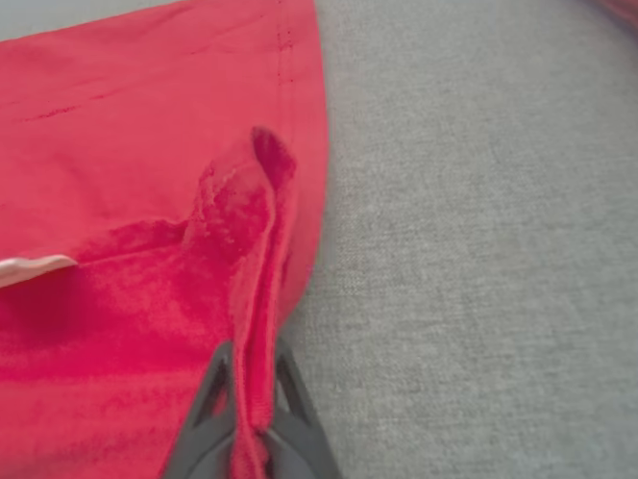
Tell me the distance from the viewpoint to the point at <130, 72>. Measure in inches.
8.3 in.
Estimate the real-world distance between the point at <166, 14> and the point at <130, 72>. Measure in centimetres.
4.8 cm.
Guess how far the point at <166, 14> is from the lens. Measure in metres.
0.242 m.
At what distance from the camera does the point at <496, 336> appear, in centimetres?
12.2 cm.
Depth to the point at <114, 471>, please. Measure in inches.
3.9 in.
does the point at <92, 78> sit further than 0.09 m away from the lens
Yes.
